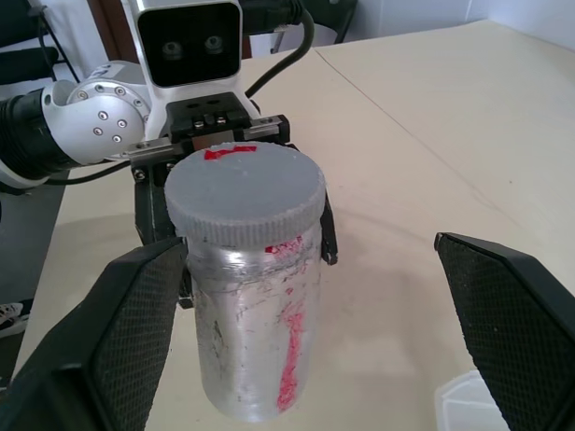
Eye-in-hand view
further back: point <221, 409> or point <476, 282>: point <221, 409>
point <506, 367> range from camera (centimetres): 7.3
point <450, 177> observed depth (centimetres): 35.8
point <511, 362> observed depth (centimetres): 7.1
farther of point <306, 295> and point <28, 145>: point <28, 145>
